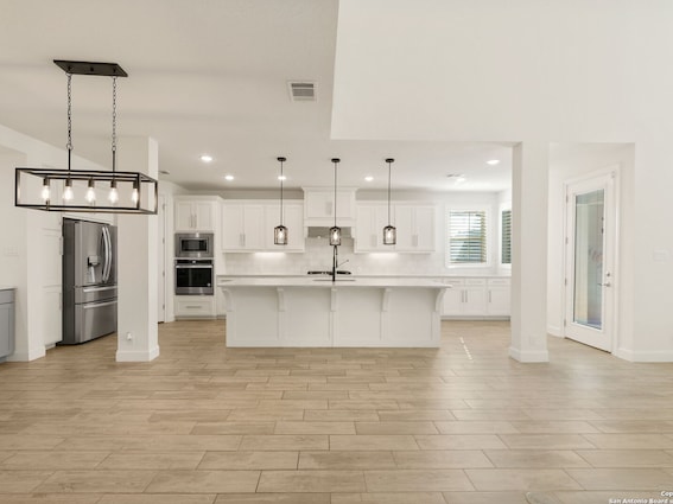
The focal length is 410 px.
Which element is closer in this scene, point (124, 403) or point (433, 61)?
point (124, 403)

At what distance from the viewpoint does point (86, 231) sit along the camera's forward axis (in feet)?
18.7

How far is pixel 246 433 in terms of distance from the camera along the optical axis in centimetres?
287

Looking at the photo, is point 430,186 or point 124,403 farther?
point 430,186

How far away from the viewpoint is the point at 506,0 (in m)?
4.32

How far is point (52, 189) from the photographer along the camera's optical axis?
5.15m

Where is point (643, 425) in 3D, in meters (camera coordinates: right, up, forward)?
(2.27, -1.28, 3.07)

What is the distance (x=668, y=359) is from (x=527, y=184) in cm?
265

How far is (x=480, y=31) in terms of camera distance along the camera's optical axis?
15.1 ft

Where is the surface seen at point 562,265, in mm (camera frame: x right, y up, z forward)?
(3377, -195, 6209)

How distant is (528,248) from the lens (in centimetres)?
482

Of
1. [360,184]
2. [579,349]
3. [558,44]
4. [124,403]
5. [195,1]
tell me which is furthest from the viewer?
[360,184]

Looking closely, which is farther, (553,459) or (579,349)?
(579,349)

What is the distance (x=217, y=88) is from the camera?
3.38 m

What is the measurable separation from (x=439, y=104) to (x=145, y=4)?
346cm

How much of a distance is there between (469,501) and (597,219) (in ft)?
15.9

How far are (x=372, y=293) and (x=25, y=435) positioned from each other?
3933 mm

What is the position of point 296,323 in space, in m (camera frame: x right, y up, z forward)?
(-0.56, -0.98, 5.65)

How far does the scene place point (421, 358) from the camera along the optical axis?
16.5 ft

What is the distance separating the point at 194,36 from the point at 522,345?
452cm

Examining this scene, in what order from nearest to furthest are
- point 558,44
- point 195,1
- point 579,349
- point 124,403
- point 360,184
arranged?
point 195,1 < point 124,403 < point 558,44 < point 579,349 < point 360,184

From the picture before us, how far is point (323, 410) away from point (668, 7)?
18.1 ft

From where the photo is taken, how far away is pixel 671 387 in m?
3.96
